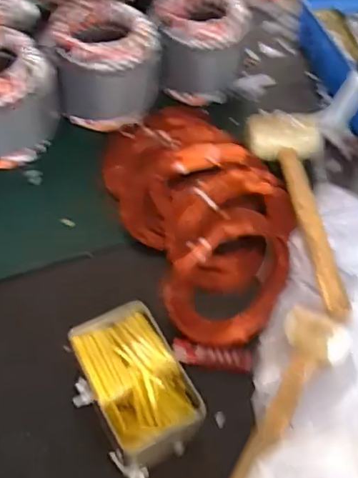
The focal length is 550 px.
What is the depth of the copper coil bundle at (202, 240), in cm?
71.8
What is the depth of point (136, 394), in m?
0.513
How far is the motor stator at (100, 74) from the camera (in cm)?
78.8
